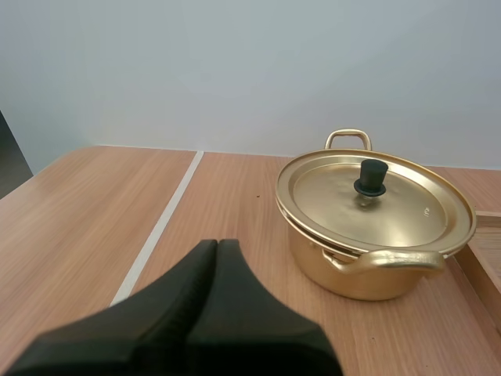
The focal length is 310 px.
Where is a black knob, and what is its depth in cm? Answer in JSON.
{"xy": [371, 176], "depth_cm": 26.5}
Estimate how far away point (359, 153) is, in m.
0.34
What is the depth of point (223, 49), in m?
0.42
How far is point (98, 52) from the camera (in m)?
0.45
